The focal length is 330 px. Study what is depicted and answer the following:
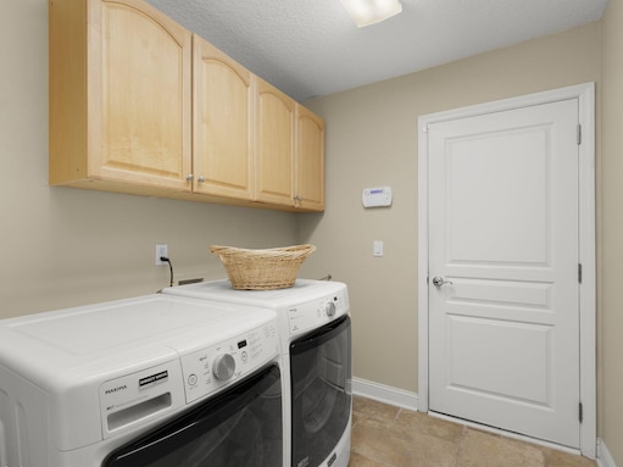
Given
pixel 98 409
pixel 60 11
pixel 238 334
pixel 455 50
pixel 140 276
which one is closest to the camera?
pixel 98 409

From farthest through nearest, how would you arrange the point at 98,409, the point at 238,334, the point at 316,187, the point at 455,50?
the point at 316,187, the point at 455,50, the point at 238,334, the point at 98,409

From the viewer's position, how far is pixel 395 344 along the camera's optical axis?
2457mm

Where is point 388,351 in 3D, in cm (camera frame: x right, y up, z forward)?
(56, -87, 248)

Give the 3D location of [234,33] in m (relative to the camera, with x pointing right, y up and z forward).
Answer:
(-0.45, 1.15, 1.90)

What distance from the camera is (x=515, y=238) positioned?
209 cm

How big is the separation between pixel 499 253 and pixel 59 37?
2497 mm

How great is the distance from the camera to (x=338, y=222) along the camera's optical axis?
8.85ft

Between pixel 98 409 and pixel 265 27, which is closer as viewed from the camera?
pixel 98 409

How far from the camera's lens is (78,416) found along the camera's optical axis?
60cm

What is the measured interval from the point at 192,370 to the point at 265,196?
1355mm

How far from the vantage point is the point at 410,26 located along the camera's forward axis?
1.90 meters

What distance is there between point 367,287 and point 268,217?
927mm

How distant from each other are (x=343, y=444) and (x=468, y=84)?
226 centimetres

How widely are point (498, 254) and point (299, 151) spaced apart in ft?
4.76

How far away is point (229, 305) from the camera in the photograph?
129cm

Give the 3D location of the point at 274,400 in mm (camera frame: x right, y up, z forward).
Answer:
(-121, -543, 1072)

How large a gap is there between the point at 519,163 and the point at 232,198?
1.73 m

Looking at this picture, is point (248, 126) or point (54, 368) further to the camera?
point (248, 126)

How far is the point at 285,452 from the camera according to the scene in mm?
1168

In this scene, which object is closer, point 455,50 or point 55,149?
point 55,149

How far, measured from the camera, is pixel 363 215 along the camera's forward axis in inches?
102

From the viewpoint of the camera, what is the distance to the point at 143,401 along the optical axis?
69 centimetres
